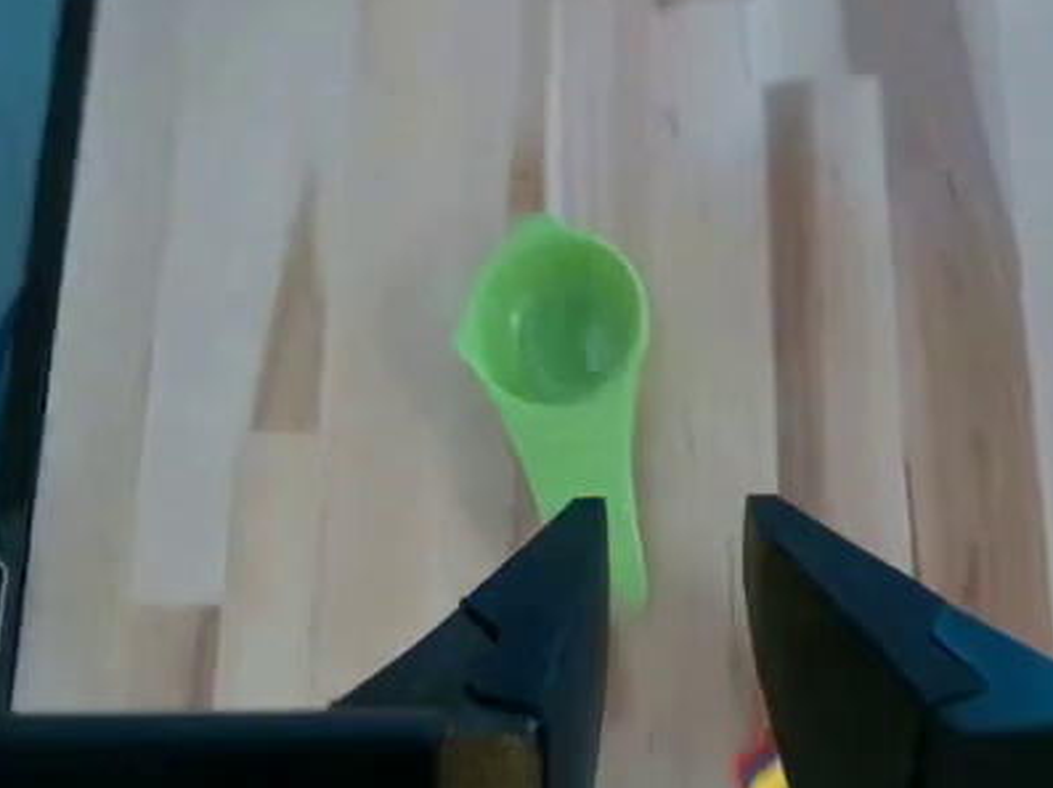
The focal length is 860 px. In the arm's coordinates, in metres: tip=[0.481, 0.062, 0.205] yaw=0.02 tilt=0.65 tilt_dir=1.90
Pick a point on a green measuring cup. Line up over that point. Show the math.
Green measuring cup: pixel (553, 330)
Where the gripper would land: (762, 581)
Error right in the image ~ -0.074 m
Error up in the image ~ 0.094 m
Image right, in the arm's axes = (cos(yaw), sin(yaw)) = (cos(0.02), sin(0.02)) = (1.000, 0.020)
Image up, in the arm's axes = (-sin(yaw), cos(yaw)) = (-0.020, 1.000)
Move = error right * image right + error up * image up = -0.074 * (1.000, 0.020) + 0.094 * (-0.020, 1.000) = (-0.076, 0.093) m
New position = tip + move = (0.481, 0.062) + (-0.076, 0.093) = (0.405, 0.155) m
Distance to move = sqrt((-0.076)**2 + 0.093**2) = 0.120 m
Lined up to begin with (within 0.02 m)? 0.120 >= 0.02, so no
